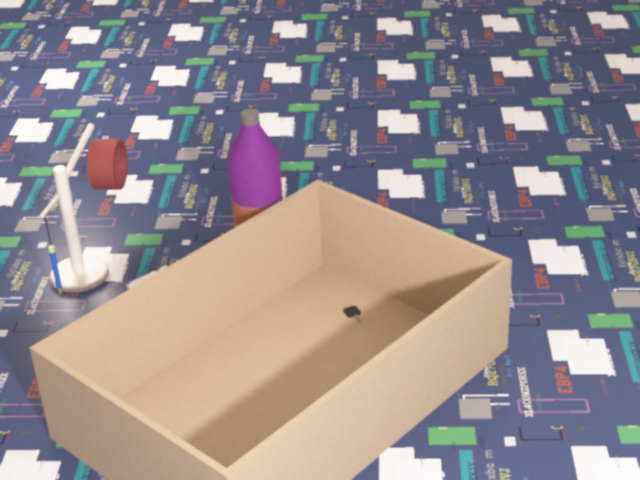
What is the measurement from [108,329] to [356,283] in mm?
483

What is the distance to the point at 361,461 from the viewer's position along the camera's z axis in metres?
1.608

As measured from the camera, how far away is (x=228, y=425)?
1705mm

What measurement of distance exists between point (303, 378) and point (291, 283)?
258 millimetres

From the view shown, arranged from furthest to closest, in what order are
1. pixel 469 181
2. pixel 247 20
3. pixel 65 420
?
pixel 247 20 > pixel 469 181 > pixel 65 420

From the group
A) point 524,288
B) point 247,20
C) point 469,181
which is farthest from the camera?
point 247,20

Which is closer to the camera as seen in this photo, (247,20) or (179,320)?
(179,320)

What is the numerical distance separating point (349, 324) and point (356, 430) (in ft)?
1.160

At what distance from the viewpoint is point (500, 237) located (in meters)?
2.109

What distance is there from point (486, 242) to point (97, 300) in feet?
2.313

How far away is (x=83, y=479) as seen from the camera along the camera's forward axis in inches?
64.09

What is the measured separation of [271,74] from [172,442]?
148.0 centimetres

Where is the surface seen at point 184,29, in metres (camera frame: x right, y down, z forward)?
(-0.357, -0.555, 3.031)

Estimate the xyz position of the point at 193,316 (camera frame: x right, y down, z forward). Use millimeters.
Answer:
(-202, 122, 1838)

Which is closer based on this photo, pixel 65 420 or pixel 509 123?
pixel 65 420

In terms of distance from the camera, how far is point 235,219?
6.482 ft

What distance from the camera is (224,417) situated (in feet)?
5.645

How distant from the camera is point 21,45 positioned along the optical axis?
299.0cm

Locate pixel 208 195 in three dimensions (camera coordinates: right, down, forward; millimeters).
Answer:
(-222, -89, 2288)

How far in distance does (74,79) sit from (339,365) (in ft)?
4.280

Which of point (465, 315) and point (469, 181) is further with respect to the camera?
point (469, 181)

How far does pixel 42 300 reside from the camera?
2007 millimetres

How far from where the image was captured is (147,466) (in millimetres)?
1517
